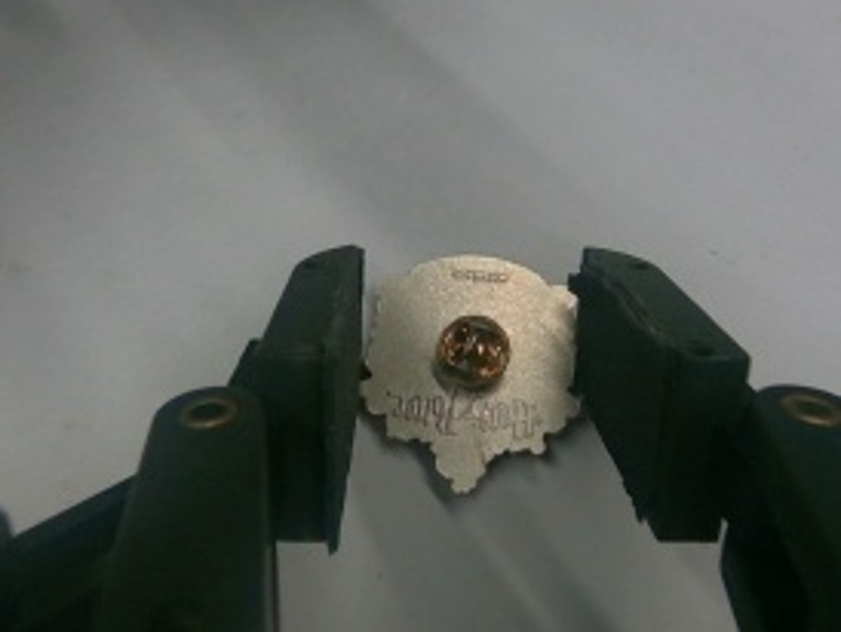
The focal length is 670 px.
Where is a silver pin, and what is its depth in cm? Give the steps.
Location: (471, 369)
Opposite edges: (471, 259), (471, 489)
Apparent size = 489 - 259 = 230 px
Actual size ~ 3.4 cm
Distance = focal length * actual size / apparent size = 670 * 3.4 / 230 = 9.9 cm
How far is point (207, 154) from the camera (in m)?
0.133
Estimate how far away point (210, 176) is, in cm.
13.0
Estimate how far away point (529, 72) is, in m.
0.145
